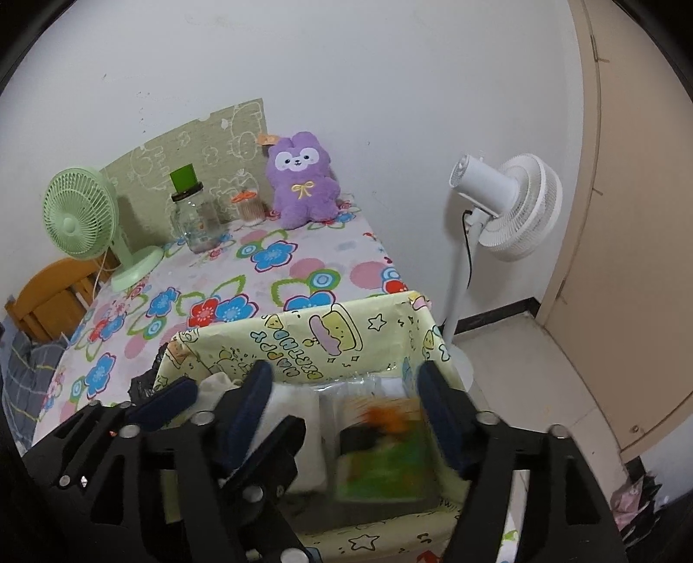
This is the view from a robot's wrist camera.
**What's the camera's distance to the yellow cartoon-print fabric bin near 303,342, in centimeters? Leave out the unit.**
19.3

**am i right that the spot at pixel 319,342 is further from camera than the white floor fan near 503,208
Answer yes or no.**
no

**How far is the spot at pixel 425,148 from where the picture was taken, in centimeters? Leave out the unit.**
59.1

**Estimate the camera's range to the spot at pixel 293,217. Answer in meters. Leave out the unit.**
0.496

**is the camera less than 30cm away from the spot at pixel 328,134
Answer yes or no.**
no

